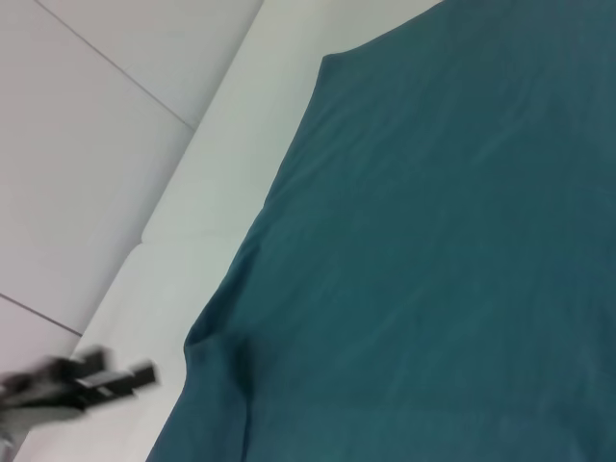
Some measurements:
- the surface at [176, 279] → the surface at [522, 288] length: 18.6 inches
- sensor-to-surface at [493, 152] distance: 18.4 inches
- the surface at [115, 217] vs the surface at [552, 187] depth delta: 19.7 inches
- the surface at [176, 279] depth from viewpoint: 29.0 inches
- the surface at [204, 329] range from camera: 23.6 inches
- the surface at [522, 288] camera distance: 14.9 inches
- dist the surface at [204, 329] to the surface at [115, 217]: 15.1 inches
